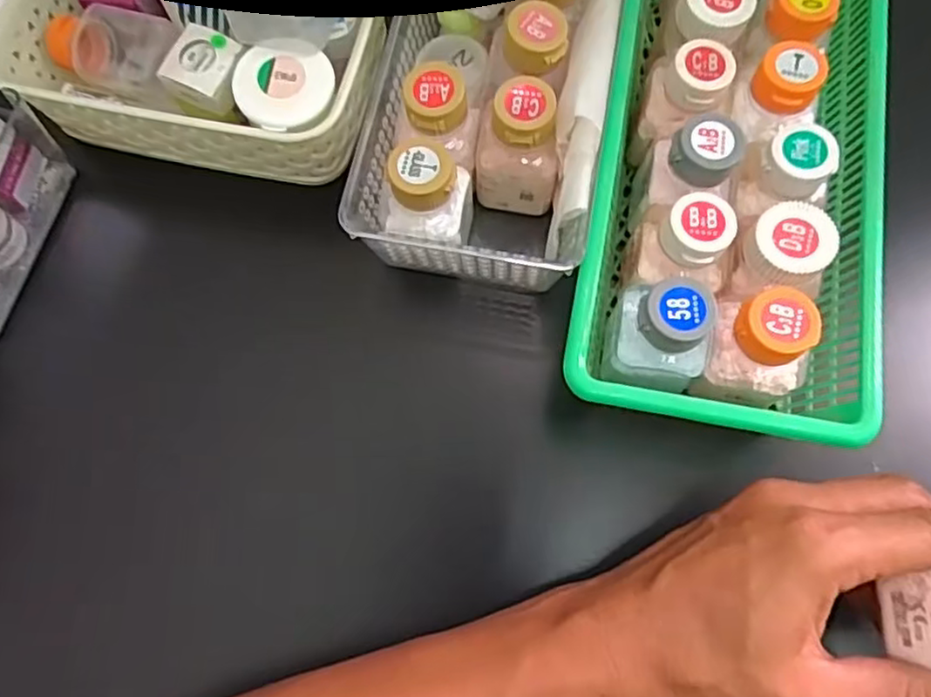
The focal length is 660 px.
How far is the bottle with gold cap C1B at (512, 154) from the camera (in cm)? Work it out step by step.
Opposite edges: (528, 75), (509, 212)
Actual span ≈ 7.0 cm
Span in pixels = sqrt((528 - 509)^2 + (212 - 75)^2) = 138 px
Depth = focal length * actual span / span in pixels = 660 * 7.0 / 138 = 33.5 cm
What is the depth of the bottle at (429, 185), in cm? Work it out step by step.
Opposite edges: (431, 141), (431, 240)
Actual span ≈ 4.9 cm
Span in pixels = 240 - 141 = 99 px
Depth = focal length * actual span / span in pixels = 660 * 4.9 / 99 = 32.7 cm
